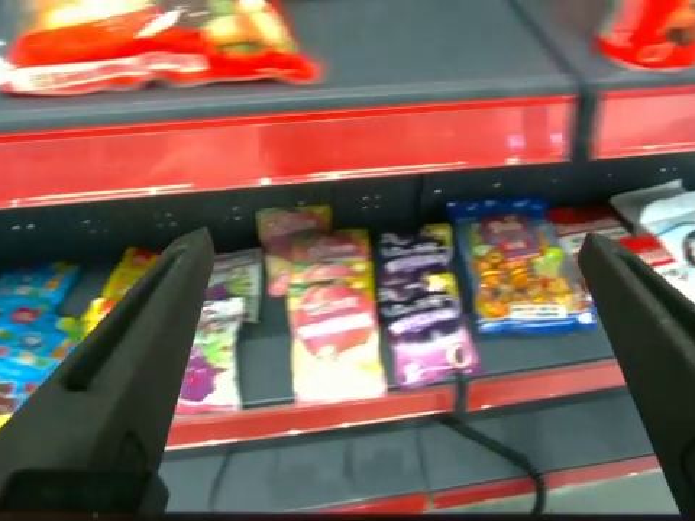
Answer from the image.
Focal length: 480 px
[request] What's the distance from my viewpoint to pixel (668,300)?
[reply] It's 0.098 meters away.
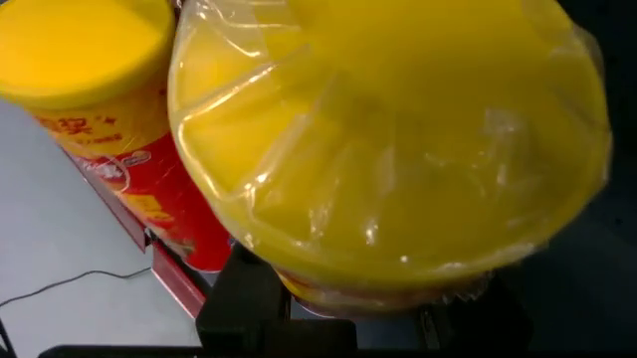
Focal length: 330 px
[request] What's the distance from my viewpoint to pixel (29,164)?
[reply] It's 1.381 meters away.
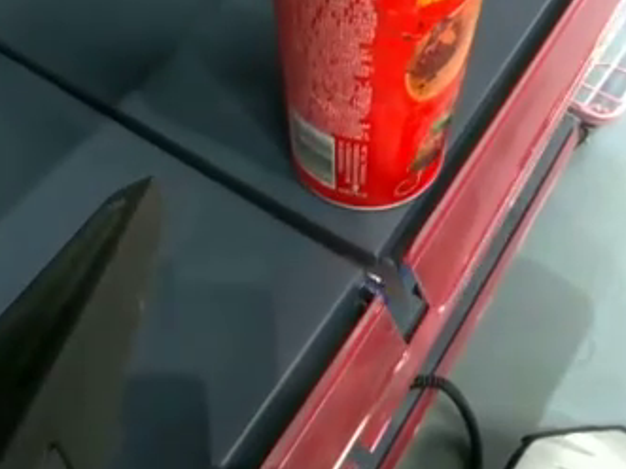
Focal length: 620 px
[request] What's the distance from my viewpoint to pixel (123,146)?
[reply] It's 0.276 meters away.
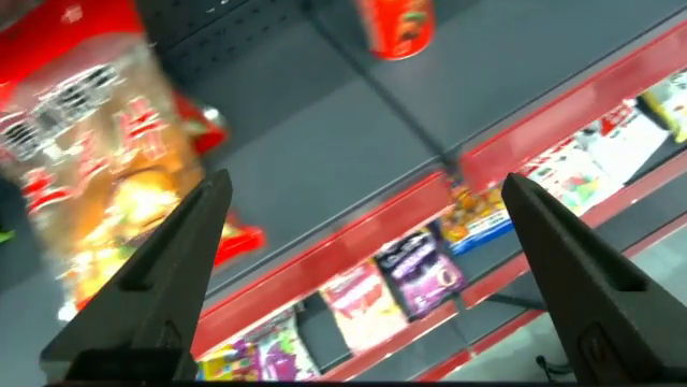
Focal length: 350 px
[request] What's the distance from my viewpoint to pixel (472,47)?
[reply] It's 0.333 meters away.
